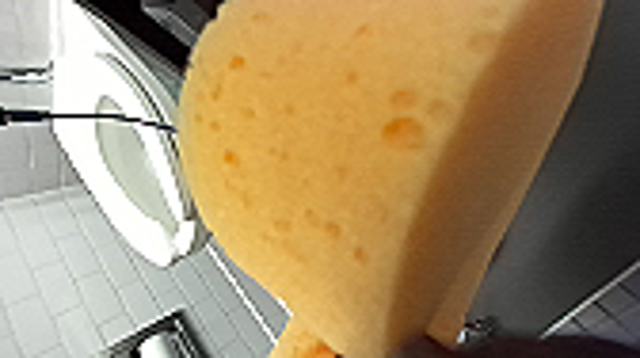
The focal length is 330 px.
[INFO] depth of the surface at (66, 218): 1.130 m
[INFO] depth of the surface at (100, 66): 0.658 m
[INFO] depth of the surface at (619, 24): 0.277 m
[INFO] depth of the surface at (66, 89): 0.755 m
[INFO] depth of the surface at (241, 314): 1.122 m
[INFO] depth of the surface at (55, 203): 1.151 m
[INFO] the surface at (200, 287) distance to camera: 1.126 m
